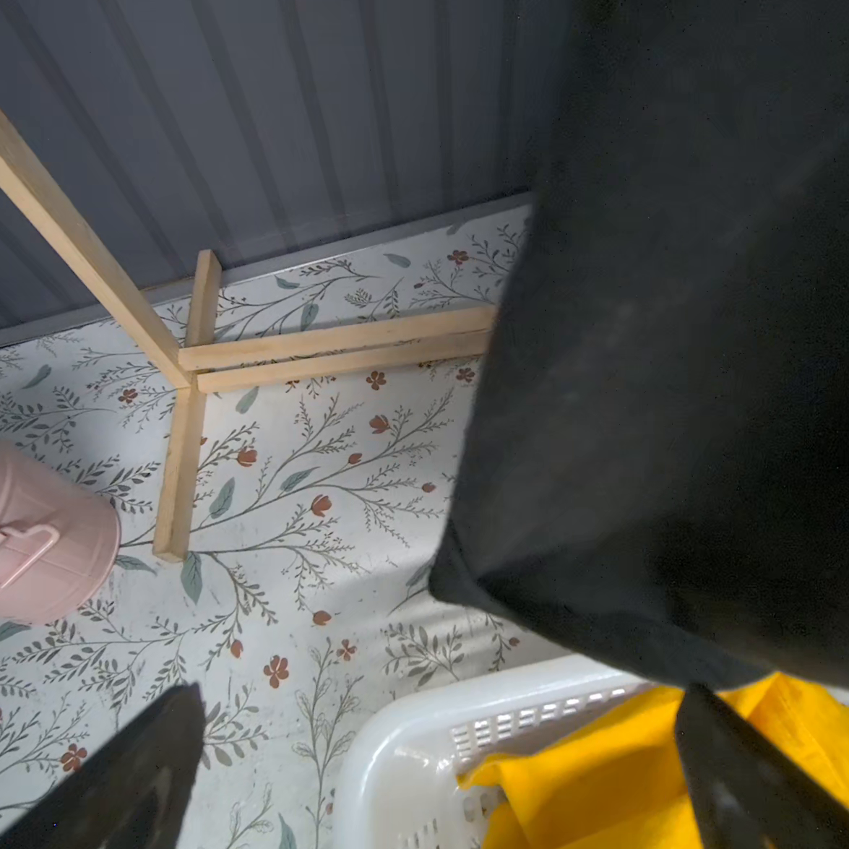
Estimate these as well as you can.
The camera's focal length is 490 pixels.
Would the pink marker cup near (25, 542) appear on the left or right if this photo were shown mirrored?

right

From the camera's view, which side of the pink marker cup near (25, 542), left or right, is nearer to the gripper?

right

